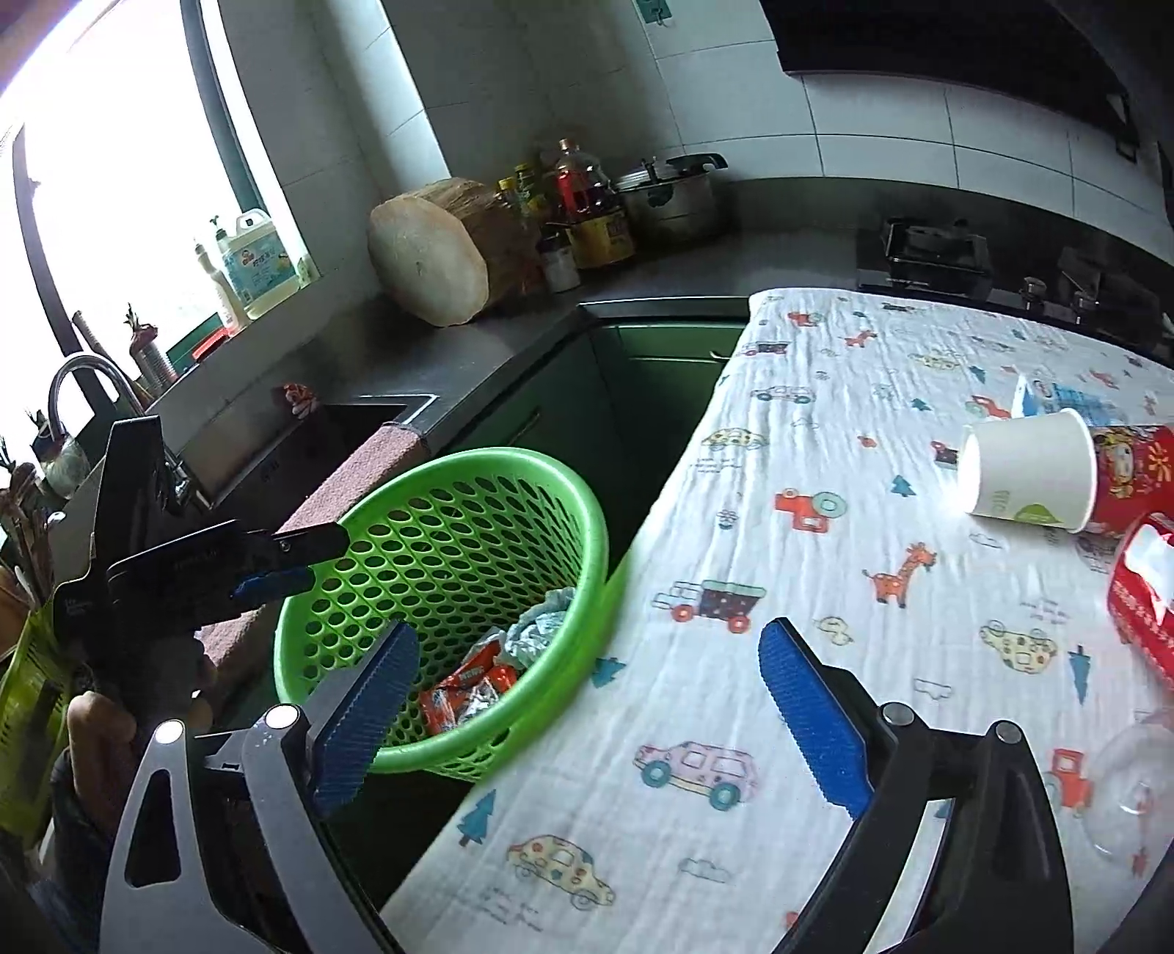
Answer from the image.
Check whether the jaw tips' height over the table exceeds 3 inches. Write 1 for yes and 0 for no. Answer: 1
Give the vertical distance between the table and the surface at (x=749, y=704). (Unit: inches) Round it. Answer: 0
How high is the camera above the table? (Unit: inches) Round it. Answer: 8
